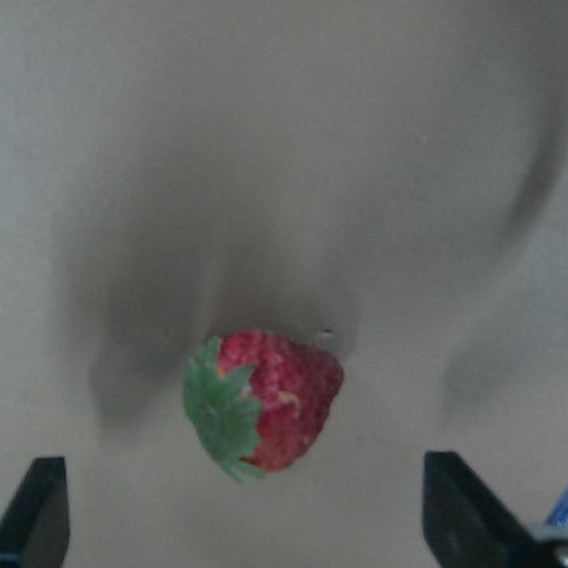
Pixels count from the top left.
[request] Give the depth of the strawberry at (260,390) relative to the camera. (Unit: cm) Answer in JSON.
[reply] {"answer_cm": 12.8}
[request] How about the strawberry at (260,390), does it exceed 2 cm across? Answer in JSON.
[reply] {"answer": true}
